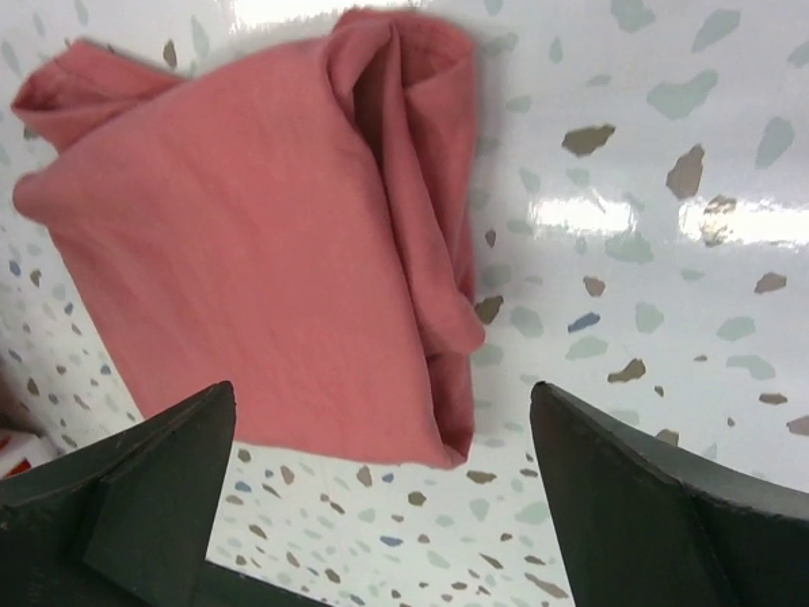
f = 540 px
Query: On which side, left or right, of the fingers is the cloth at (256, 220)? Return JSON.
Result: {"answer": "left"}
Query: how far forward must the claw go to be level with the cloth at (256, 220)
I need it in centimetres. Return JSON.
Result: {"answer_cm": 12}
